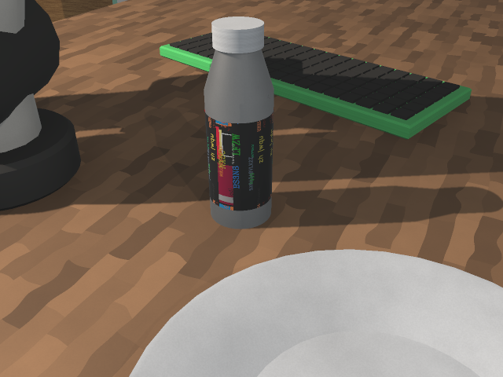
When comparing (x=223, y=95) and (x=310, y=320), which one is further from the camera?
(x=223, y=95)

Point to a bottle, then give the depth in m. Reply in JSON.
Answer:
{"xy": [239, 124], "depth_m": 0.293}

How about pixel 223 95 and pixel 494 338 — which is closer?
pixel 494 338

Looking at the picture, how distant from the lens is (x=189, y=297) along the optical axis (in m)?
0.280

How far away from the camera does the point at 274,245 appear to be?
0.319 meters

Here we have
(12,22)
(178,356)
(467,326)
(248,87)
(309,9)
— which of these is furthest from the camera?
(309,9)

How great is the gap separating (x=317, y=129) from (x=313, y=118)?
0.081ft

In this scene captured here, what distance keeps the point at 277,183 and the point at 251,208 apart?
6.3 cm

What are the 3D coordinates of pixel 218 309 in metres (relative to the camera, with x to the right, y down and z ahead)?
(-0.016, 0.061, 0.250)

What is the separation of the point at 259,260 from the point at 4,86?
19.3cm

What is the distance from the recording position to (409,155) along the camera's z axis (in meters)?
0.422

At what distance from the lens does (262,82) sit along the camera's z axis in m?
0.289

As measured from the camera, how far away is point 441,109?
476mm

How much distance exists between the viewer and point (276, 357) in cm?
24.0

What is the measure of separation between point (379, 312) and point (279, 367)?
6.2cm

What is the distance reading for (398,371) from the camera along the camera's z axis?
9.17 inches

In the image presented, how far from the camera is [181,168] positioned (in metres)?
0.404

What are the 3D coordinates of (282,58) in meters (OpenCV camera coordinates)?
(0.037, -0.155, 0.591)
